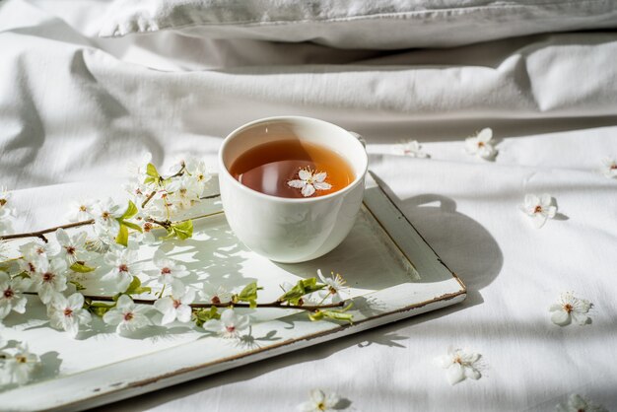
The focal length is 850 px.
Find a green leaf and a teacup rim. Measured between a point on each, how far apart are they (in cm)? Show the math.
Green leaf: at (301, 290), depth ≈ 49.3 cm
Teacup rim: at (289, 198), depth ≈ 48.1 cm
Difference in the image plane ≈ 5.3 cm
Depth difference = 49.3 − 48.1 = 1.2 cm
Distance = √(difference in the image plane² + depth difference²) = √(5.3² + 1.2²) = 5.4 cm
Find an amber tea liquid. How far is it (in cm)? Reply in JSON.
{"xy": [290, 168], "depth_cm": 54.6}
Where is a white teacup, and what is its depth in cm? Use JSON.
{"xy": [292, 215], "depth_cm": 48.1}
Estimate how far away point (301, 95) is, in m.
0.651
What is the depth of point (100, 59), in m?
0.644
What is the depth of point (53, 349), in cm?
46.9
